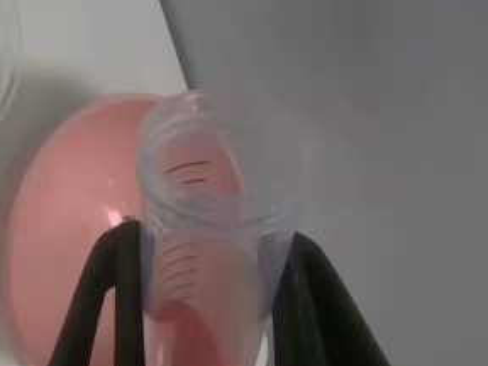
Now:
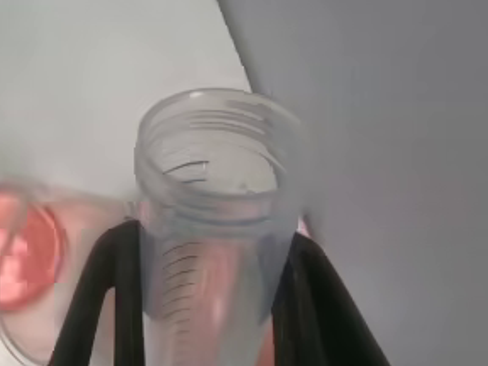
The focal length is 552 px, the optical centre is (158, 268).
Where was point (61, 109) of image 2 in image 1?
out of view
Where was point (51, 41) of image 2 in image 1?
out of view
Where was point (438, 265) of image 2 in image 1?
[367, 200]
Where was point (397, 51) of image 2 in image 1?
out of view
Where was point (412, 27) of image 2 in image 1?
out of view
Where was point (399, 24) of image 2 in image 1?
out of view
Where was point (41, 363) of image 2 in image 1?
out of view
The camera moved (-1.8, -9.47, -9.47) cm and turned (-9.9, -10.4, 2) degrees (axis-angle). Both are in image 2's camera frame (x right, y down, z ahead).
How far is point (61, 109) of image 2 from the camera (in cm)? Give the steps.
Match in image 1: out of view, so can't triangulate
Estimated depth ≈ 32.0 cm
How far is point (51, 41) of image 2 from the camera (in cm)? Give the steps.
Match in image 1: out of view, so can't triangulate
Estimated depth ≈ 31.0 cm
